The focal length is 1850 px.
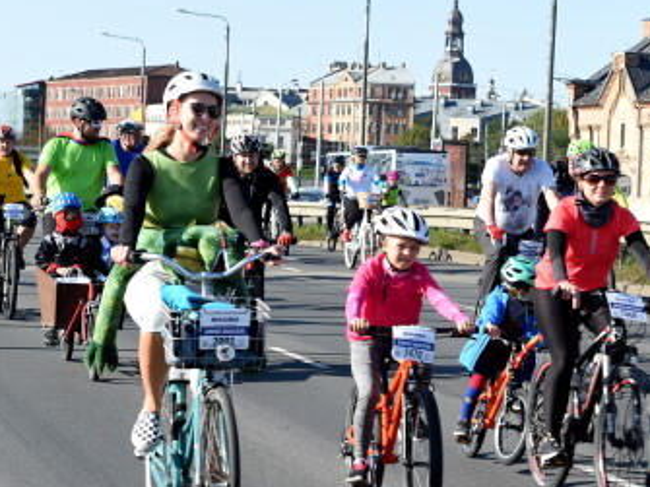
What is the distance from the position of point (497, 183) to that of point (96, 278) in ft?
12.1

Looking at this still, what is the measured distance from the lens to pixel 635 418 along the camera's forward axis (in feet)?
27.5

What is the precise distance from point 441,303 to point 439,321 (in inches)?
501

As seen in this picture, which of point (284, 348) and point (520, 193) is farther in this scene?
point (284, 348)

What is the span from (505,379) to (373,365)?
1.89 meters

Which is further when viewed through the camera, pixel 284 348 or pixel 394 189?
pixel 394 189

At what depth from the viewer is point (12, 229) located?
18.9m

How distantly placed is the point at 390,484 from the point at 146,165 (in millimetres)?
2375

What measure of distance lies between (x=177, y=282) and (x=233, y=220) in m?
0.41

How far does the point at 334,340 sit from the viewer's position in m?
18.0

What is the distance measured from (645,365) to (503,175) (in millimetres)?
3616

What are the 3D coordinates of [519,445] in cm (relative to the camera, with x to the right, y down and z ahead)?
(107, 111, 1013)

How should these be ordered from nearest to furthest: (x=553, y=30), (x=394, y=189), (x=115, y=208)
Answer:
(x=115, y=208), (x=394, y=189), (x=553, y=30)

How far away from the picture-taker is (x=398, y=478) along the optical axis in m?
9.67

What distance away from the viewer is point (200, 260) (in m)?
8.23

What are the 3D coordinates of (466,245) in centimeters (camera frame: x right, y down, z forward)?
(290, 4, 3776)

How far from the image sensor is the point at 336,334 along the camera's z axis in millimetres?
18654

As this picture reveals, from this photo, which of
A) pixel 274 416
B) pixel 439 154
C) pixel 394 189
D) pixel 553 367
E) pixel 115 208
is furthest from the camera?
pixel 439 154

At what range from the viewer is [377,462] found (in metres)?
8.22

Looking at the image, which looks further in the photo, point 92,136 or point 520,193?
point 92,136

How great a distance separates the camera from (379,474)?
8.33m

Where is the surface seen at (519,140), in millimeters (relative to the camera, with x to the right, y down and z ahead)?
(1324, -703, 12597)

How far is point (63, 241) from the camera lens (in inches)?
597
